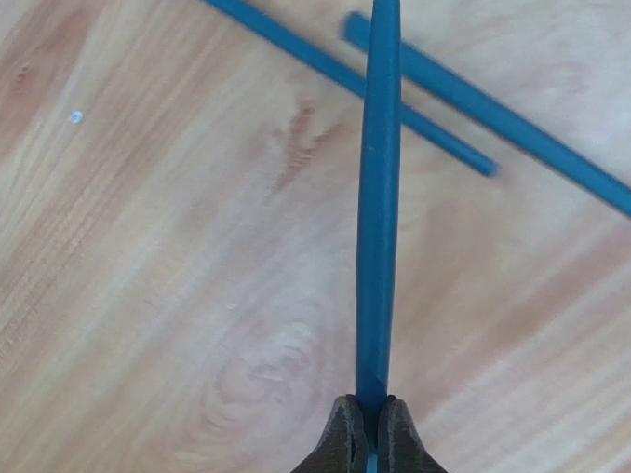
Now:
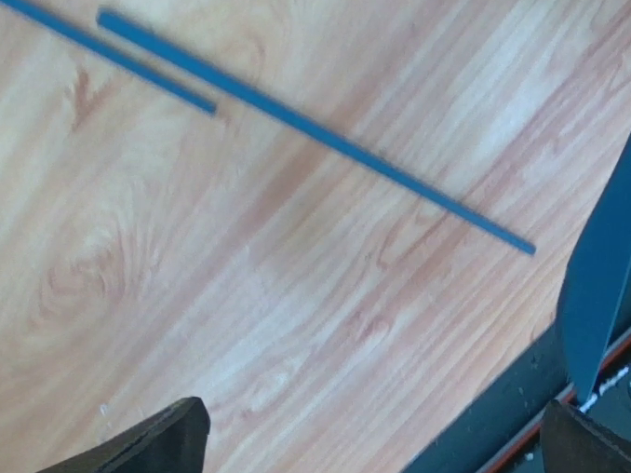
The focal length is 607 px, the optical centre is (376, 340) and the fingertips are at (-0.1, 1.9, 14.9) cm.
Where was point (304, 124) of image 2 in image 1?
[623, 197]
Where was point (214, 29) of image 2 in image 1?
[512, 51]
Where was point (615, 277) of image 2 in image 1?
out of view
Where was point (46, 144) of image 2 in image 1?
[237, 203]
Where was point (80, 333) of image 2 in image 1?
[249, 454]
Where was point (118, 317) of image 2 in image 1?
[302, 438]
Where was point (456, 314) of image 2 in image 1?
out of view
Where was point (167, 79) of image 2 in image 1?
[428, 121]
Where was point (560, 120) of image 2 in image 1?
out of view
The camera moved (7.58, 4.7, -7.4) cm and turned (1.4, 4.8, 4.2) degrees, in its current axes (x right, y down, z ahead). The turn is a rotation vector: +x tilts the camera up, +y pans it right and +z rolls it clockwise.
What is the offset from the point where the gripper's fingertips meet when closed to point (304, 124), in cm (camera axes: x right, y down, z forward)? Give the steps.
In image 1: (623, 197)
Lens distortion: small
With the camera's turn undone = (623, 197) rotated by (-1.4, -4.8, -4.2) degrees = (554, 201)
Disparity in x = 554 - 304 = 250 px
Pixels from centre = 554 - 376 = 178 px
Depth = (focal length * move right - pixels from centre * move ahead) / disparity = (607 * 7.58 - 178 * (-7.4)) / 250 = (4601.06 - (-1317.2)) / 250 = 5918.26 / 250 = 23.7 cm
Right of the camera = (x - centre x) * depth / focal length = (304 - 376) * 23.7 / 607 = -2.8 cm
Down from the camera = (y - centre y) * depth / focal length = (124 - 340) * 23.7 / 607 = -8.4 cm
From the fingertips = (right, down, depth) - fingertips = (-2.8, -8.4, 23.7) - (-0.1, 1.9, 14.9) = (-2.7, -10.3, 8.8) cm
Between the fingers? no
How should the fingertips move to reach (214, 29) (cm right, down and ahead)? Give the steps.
In image 1: (512, 51)
Lens distortion: small
With the camera's turn undone = (512, 51) rotated by (-1.4, -4.8, -4.2) degrees = (438, 66)
Disparity in x = 438 - 214 = 224 px
Pixels from centre = 438 - 376 = 62 px
Depth = (focal length * move right - pixels from centre * move ahead) / disparity = (607 * 7.58 - 62 * (-7.4)) / 224 = (4601.06 - (-458.8)) / 224 = 5059.86 / 224 = 22.6 cm
Right of the camera = (x - centre x) * depth / focal length = (214 - 376) * 22.6 / 607 = -6.0 cm
Down from the camera = (y - centre y) * depth / focal length = (29 - 340) * 22.6 / 607 = -11.6 cm
From the fingertips = (right, down, depth) - fingertips = (-6.0, -11.6, 22.6) - (-0.1, 1.9, 14.9) = (-5.9, -13.5, 7.7) cm
Between the fingers? no
